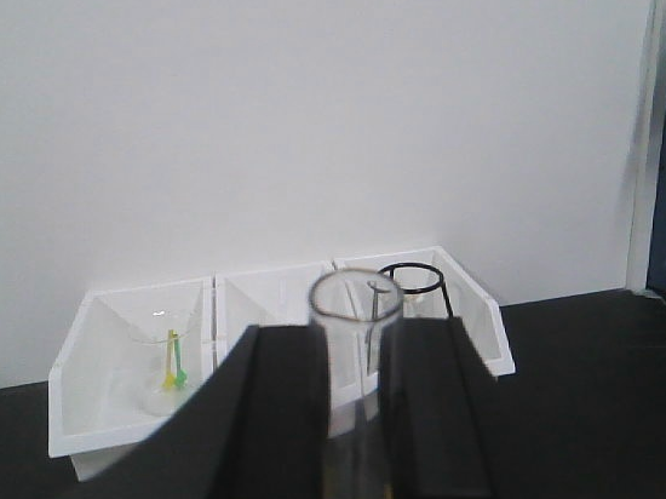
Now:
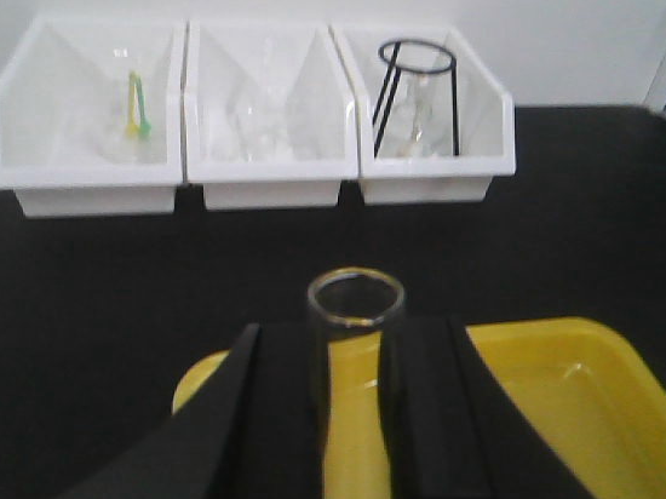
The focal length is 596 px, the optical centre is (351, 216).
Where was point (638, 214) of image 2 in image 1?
[642, 394]
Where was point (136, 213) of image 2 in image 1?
hidden
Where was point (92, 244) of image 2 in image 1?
out of view
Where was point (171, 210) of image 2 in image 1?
hidden
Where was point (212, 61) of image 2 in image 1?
[236, 307]
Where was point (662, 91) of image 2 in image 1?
[639, 273]
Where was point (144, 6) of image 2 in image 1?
[177, 271]
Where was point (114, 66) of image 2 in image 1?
[154, 325]
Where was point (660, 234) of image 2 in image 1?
out of view
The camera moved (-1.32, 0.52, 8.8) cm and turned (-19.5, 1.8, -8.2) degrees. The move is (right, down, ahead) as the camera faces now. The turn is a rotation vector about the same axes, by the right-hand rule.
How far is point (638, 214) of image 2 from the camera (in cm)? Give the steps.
Match in image 1: (642, 394)
Lens distortion: small
Corrected for the turn = (642, 394) rotated by (19.5, -1.8, 8.2) degrees = (593, 221)
Shift in x = 593 - 638 = -45 px
Pixels from centre = 593 - 351 = 242 px
Depth = (focal length * move right - pixels from centre * move ahead) / shift = (596 * (-1.32) - 242 * 8.8) / (-45) = (-786.72 - 2129.6) / (-45) = -2916.32 / (-45) = 64.8 cm
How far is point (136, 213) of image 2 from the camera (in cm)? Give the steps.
Match in image 1: hidden, so can't triangulate
Depth by eye ≈ 56.2 cm
